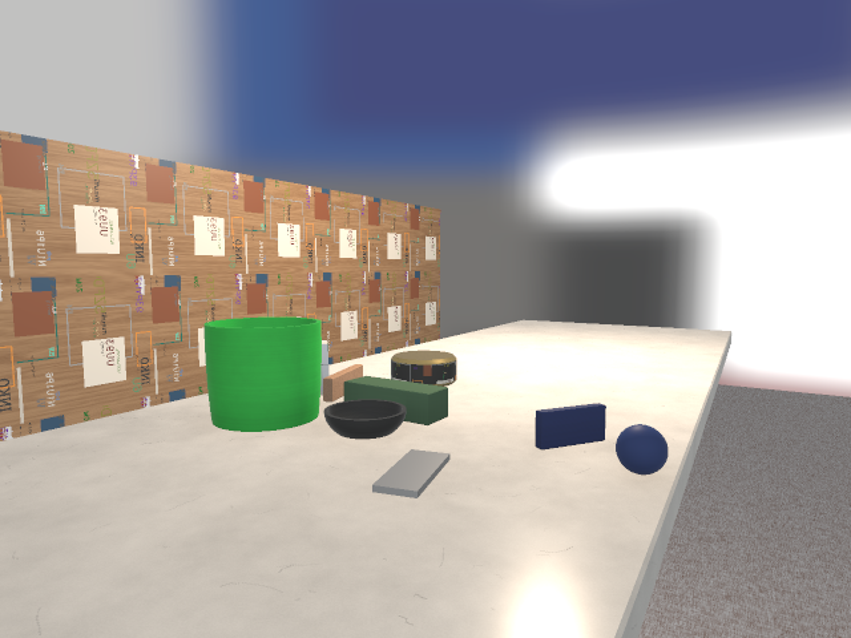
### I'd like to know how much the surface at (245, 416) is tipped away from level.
Roughly 85 degrees

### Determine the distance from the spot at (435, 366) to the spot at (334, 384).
Roughly 5.1 inches

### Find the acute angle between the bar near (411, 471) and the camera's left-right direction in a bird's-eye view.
Roughly 71 degrees

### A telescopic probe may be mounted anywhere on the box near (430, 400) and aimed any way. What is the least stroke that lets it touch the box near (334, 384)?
Roughly 1.3 inches

